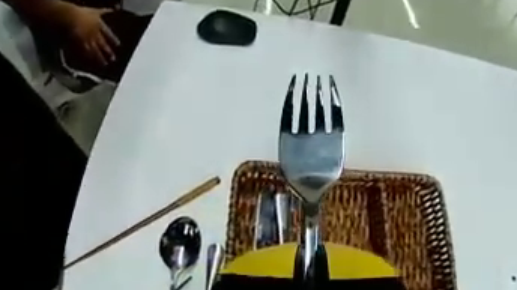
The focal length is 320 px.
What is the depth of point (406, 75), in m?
0.565
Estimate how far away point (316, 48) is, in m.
0.551
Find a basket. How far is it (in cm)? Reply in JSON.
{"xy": [417, 218], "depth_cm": 38.7}
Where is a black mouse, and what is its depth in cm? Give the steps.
Location: (227, 27)
Edge pixels: (197, 27), (256, 27)
Size in the image = 256 - 197 = 59 px
Real size ≈ 9.9 cm
Depth = focal length · real size / size in the image = 320 · 9.9 / 59 = 53.7 cm
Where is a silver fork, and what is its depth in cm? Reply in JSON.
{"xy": [311, 146], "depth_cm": 14.1}
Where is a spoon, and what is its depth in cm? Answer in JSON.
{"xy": [179, 244], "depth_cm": 30.4}
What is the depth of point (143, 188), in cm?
33.7
